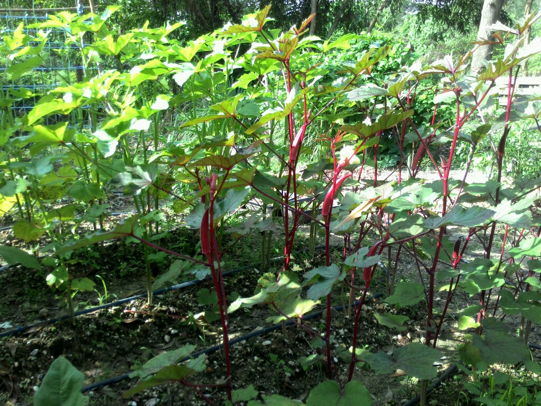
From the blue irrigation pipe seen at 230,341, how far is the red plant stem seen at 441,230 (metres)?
0.89 m

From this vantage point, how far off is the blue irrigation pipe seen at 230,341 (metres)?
2.03 m

